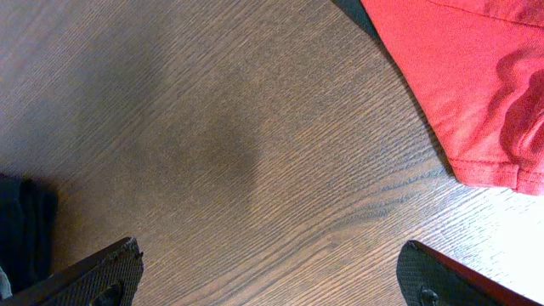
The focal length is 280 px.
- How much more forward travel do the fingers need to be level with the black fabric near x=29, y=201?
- 15.7 cm
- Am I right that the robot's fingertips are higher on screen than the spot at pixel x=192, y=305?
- Yes
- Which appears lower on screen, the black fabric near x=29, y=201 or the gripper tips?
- The gripper tips
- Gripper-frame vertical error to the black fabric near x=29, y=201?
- Down 8.9 cm
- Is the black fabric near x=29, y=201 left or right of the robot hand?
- Left
